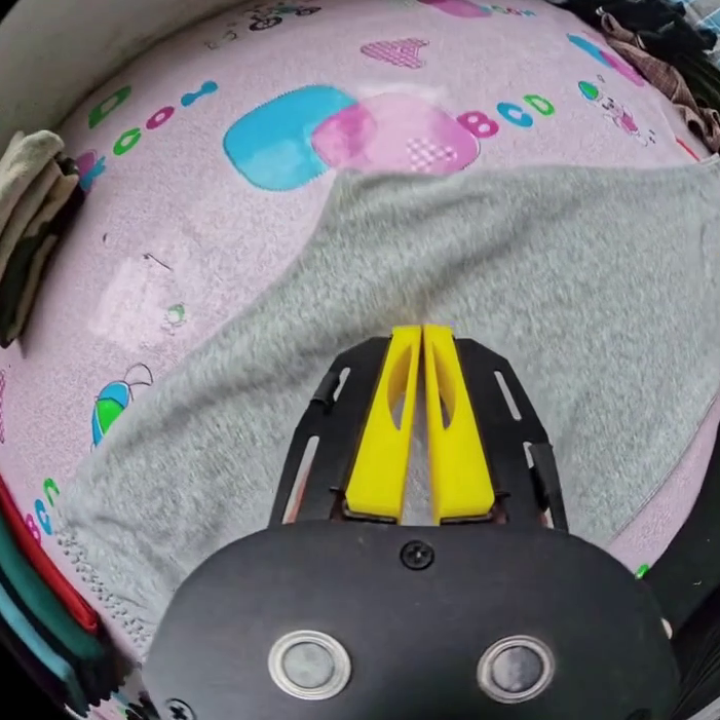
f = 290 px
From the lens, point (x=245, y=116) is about 24.4 centimeters away.
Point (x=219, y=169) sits 23.7 centimeters from the camera.
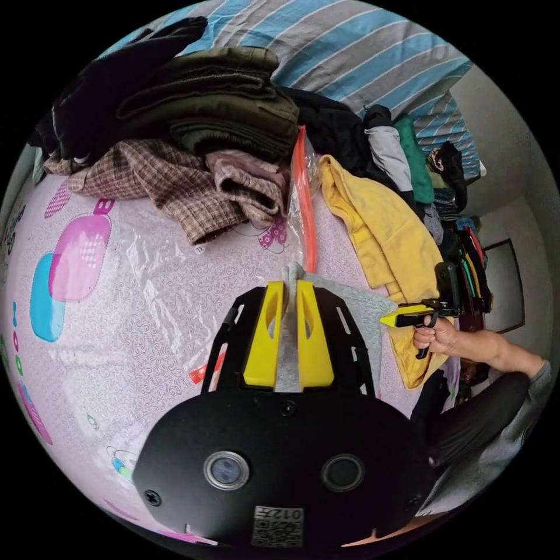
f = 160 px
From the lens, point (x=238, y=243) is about 29.6 centimeters away.
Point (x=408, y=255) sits 36.1 centimeters from the camera.
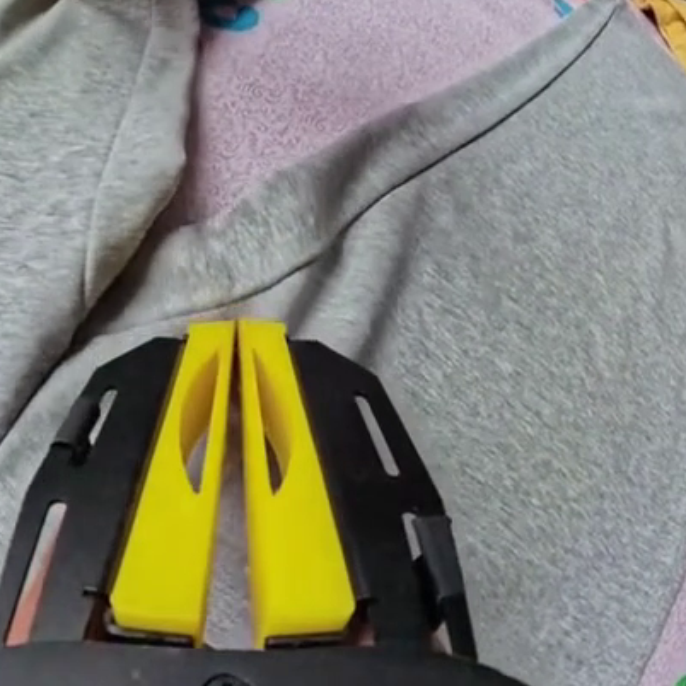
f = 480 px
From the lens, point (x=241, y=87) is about 24.3 centimeters away.
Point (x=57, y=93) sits 19.6 centimeters from the camera.
